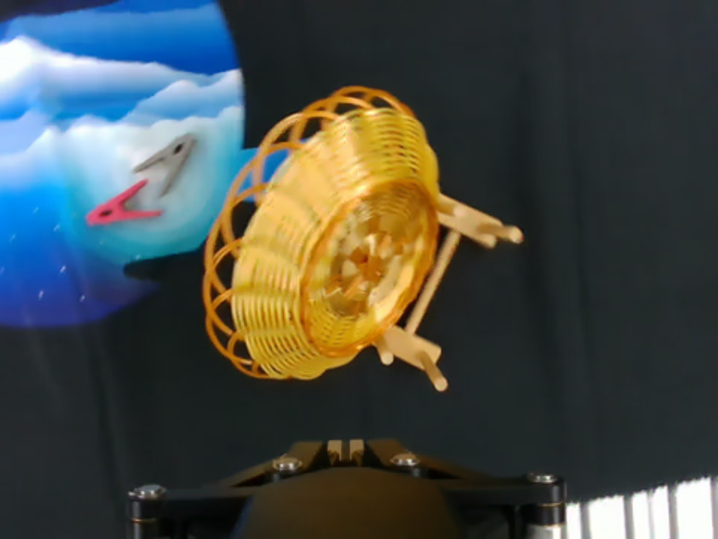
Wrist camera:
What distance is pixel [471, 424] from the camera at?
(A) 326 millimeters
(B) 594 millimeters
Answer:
(B) 594 millimeters
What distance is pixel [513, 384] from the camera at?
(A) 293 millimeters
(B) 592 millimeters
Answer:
(B) 592 millimeters
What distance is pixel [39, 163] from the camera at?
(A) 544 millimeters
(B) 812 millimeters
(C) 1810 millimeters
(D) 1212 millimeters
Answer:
(A) 544 millimeters
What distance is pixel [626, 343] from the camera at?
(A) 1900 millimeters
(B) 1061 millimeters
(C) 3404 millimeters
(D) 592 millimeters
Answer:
(D) 592 millimeters
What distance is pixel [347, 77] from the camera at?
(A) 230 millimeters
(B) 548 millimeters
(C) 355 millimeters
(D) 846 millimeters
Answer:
(B) 548 millimeters
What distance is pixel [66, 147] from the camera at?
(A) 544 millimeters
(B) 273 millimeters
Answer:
(A) 544 millimeters
